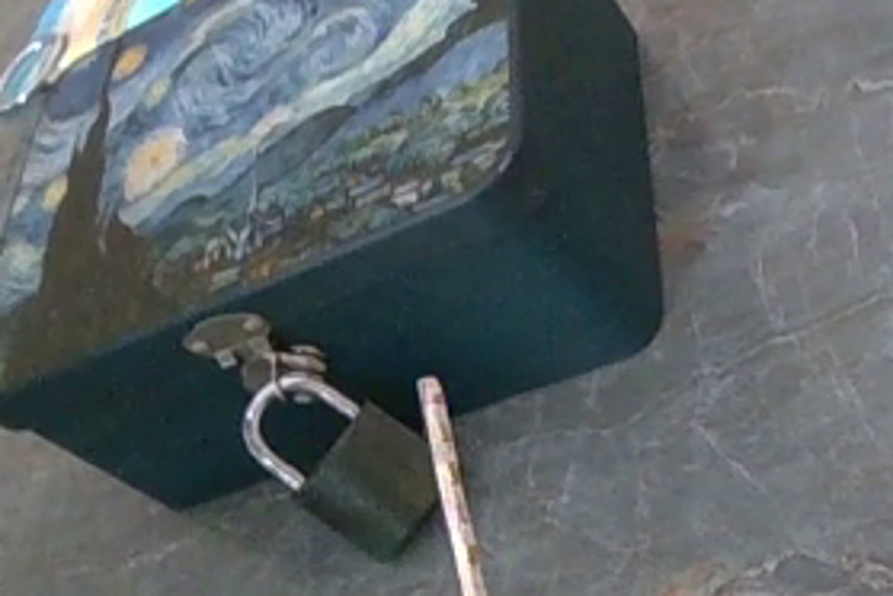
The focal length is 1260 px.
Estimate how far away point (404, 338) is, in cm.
29.7
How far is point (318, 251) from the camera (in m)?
0.274
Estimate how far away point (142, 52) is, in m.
0.371
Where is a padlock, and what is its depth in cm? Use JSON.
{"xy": [372, 485], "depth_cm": 30.6}
